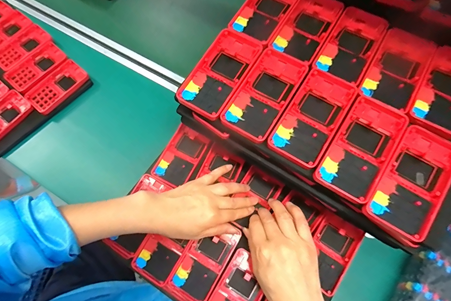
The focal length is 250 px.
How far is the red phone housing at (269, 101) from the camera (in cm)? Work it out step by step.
Endpoints: (288, 55), (239, 133)
Real size ≈ 11.8 cm
Size in pixels = √((288 − 239)² + (133 − 55)²) = 92 px
Distance from the camera = focal length × real size ÷ size in pixels = 250 × 11.8 ÷ 92 = 32.1 cm
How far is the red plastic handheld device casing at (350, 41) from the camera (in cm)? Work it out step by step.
Endpoints: (368, 13), (334, 76)
Real size ≈ 9.7 cm
Size in pixels = √((368 − 334)² + (76 − 13)²) = 72 px
Distance from the camera = focal length × real size ÷ size in pixels = 250 × 9.7 ÷ 72 = 33.7 cm
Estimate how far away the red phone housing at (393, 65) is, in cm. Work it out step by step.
Endpoints: (415, 35), (383, 103)
Real size ≈ 9.7 cm
Size in pixels = √((415 − 383)² + (103 − 35)²) = 75 px
Distance from the camera = focal length × real size ÷ size in pixels = 250 × 9.7 ÷ 75 = 32.3 cm
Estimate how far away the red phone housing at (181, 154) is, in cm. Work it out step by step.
Endpoints: (197, 132), (168, 183)
Real size ≈ 9.8 cm
Size in pixels = √((197 − 168)² + (183 − 132)²) = 59 px
Distance from the camera = focal length × real size ÷ size in pixels = 250 × 9.8 ÷ 59 = 41.5 cm
